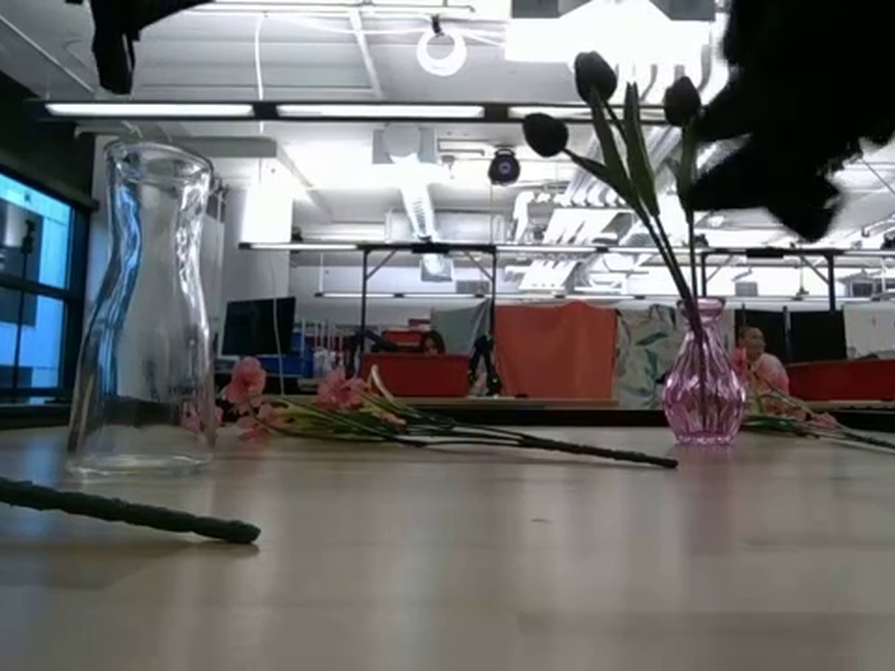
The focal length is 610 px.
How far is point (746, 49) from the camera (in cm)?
33.7
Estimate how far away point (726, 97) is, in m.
0.27
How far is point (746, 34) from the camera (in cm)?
33.1
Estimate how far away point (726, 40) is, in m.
0.34
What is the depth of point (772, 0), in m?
0.31
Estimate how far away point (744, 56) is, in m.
0.34
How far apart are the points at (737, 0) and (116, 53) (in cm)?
41.1
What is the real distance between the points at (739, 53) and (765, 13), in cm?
2.8
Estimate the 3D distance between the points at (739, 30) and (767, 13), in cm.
1.9
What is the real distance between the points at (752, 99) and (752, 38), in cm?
9.9
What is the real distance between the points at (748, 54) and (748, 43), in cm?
0.7
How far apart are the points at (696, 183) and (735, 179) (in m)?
0.02
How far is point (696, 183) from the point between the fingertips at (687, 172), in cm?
2.3
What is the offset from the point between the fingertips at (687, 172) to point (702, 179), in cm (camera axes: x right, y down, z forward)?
1.5, -0.2, 2.1
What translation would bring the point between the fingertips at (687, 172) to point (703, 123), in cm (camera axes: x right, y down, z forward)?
0.0, -1.6, -2.0
